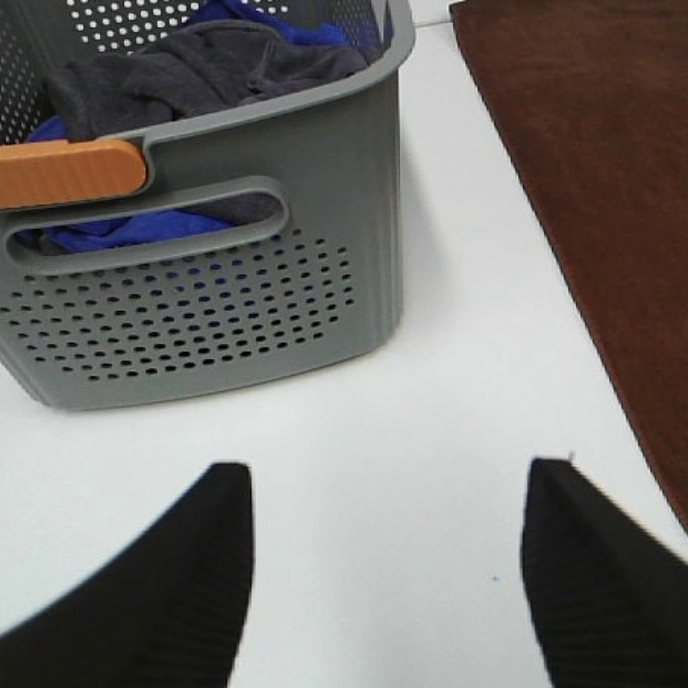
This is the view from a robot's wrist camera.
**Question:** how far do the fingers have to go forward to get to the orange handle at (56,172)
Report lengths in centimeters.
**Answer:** Around 19.0 centimeters forward.

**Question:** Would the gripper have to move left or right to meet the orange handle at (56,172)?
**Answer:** That's left.

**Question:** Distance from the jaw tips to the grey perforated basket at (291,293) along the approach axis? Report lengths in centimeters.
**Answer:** About 26.3 centimeters.

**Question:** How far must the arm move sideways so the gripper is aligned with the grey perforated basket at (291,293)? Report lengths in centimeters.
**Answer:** About 4.4 centimeters to the left, I think.

